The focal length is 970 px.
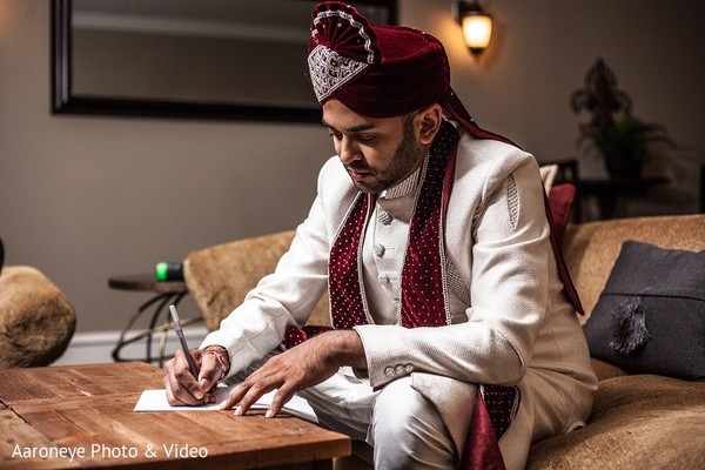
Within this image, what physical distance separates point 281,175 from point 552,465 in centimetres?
365

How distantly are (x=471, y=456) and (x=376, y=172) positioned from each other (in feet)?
1.79

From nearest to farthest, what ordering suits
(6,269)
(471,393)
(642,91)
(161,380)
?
(471,393) → (161,380) → (6,269) → (642,91)

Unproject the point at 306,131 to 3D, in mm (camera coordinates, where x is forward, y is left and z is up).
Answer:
(5184, 249, 558)

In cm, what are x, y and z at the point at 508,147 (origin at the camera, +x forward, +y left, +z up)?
(178, -29, 16)

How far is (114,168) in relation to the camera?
188 inches

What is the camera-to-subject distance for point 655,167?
6234mm

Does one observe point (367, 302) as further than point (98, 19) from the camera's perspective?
No

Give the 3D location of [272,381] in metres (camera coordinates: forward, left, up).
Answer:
(1.55, 0.13, -0.24)

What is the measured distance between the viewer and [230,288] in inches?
112

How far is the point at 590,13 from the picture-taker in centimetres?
602

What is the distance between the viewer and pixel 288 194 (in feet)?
16.9

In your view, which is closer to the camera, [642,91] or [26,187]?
[26,187]

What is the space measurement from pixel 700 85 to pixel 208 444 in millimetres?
5811

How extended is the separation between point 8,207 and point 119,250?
56 centimetres

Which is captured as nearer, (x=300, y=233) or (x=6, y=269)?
(x=300, y=233)

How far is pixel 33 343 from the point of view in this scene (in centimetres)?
262

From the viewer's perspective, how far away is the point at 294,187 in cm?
516

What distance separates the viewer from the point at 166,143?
487 cm

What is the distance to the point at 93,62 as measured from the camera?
4.62 meters

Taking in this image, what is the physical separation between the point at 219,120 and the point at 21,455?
378cm

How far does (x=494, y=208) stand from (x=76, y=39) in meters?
3.40

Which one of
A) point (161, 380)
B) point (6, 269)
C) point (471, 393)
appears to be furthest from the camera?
point (6, 269)
